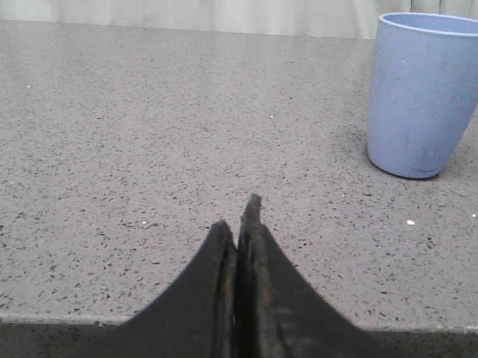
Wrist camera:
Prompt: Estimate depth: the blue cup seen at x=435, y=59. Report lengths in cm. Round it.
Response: 26 centimetres

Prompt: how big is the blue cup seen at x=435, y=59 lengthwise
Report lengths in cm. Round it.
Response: 12 centimetres

